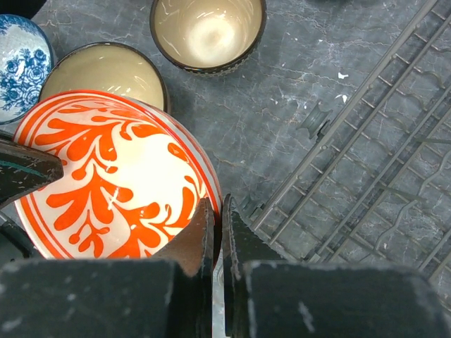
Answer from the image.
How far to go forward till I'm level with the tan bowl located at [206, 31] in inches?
Roughly 9.9 in.
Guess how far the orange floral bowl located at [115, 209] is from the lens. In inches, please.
Roughly 7.3 in.
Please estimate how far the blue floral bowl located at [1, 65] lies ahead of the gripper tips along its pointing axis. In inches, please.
Roughly 9.3 in.
